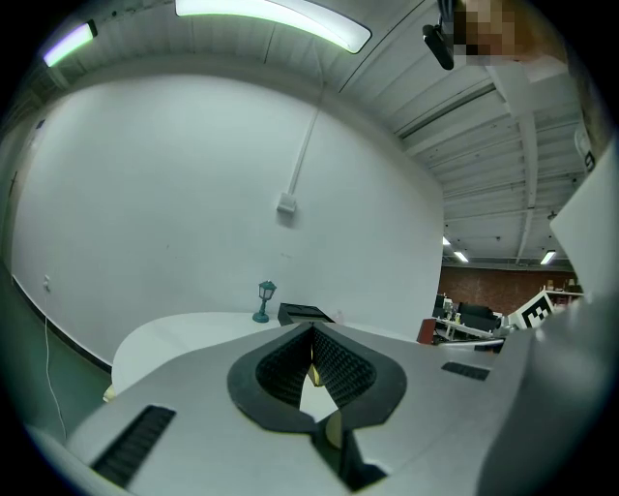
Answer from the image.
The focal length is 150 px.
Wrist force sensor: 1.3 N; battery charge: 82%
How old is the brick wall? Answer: Can't tell from the photo.
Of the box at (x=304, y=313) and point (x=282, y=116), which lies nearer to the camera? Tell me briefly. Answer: The box at (x=304, y=313).
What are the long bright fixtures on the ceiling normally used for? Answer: They are used to light up the room.
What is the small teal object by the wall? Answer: It is a small model of a street lamp or lantern.
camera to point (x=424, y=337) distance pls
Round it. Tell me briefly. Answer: About 135 cm.
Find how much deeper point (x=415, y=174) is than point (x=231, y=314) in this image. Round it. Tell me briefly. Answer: Roughly 73 cm farther from the camera.
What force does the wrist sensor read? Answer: The wrist force sensor reads 1.3 N.
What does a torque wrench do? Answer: It tightens a bolt or nut to a chosen torque.
